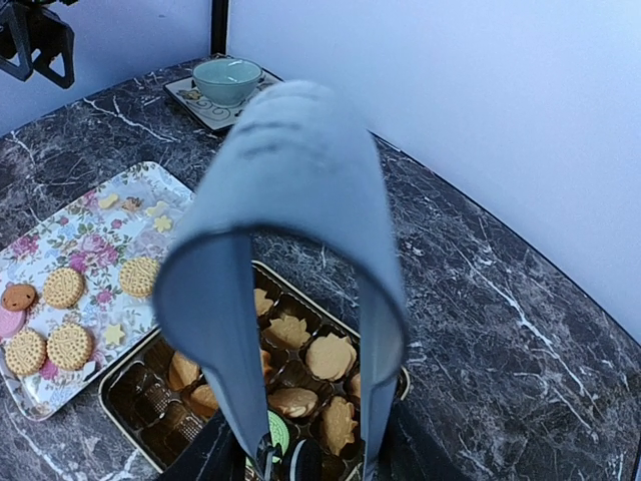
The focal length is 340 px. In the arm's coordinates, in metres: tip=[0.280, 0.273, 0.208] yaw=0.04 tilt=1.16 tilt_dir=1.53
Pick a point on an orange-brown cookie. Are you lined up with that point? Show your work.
Orange-brown cookie: pixel (18, 296)
Going straight down, the gripper lands at: (268, 460)
Error right in the image ≈ -0.280 m
Error up in the image ≈ 0.109 m
Image right, in the arm's axes = (cos(yaw), sin(yaw)) = (cos(0.04), sin(0.04)) = (0.999, 0.040)
Image up, in the arm's axes = (-sin(yaw), cos(yaw)) = (-0.040, 0.999)
Move = error right · image right + error up · image up = -0.280 · (0.999, 0.040) + 0.109 · (-0.040, 0.999) = (-0.284, 0.098) m
Target = tip + move = (0.280, 0.273) + (-0.284, 0.098) = (-0.004, 0.371) m
Distance to move = √((-0.284)² + 0.098²) = 0.300 m
Lined up (within 0.02 m)? 0.300 ≥ 0.02, so no
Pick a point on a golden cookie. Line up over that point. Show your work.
Golden cookie: pixel (63, 290)
Going straight down, the gripper lands at: (268, 460)
Error right in the image ≈ -0.224 m
Error up in the image ≈ 0.127 m
Image right, in the arm's axes = (cos(yaw), sin(yaw)) = (cos(0.04), sin(0.04)) = (0.999, 0.040)
Image up, in the arm's axes = (-sin(yaw), cos(yaw)) = (-0.040, 0.999)
Move = error right · image right + error up · image up = -0.224 · (0.999, 0.040) + 0.127 · (-0.040, 0.999) = (-0.229, 0.118) m
Target = tip + move = (0.280, 0.273) + (-0.229, 0.118) = (0.051, 0.391) m
Distance to move = √((-0.229)² + 0.118²) = 0.258 m
Lined up to begin with (within 0.02 m)? 0.258 ≥ 0.02, so no
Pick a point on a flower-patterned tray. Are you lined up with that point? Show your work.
Flower-patterned tray: pixel (85, 237)
Going straight down, the gripper lands at: (268, 460)
Error right in the image ≈ -0.233 m
Error up in the image ≈ 0.204 m
Image right, in the arm's axes = (cos(yaw), sin(yaw)) = (cos(0.04), sin(0.04)) = (0.999, 0.040)
Image up, in the arm's axes = (-sin(yaw), cos(yaw)) = (-0.040, 0.999)
Move = error right · image right + error up · image up = -0.233 · (0.999, 0.040) + 0.204 · (-0.040, 0.999) = (-0.241, 0.194) m
Target = tip + move = (0.280, 0.273) + (-0.241, 0.194) = (0.039, 0.467) m
Distance to move = √((-0.241)² + 0.194²) = 0.309 m
Lined up (within 0.02 m)? 0.309 ≥ 0.02, so no
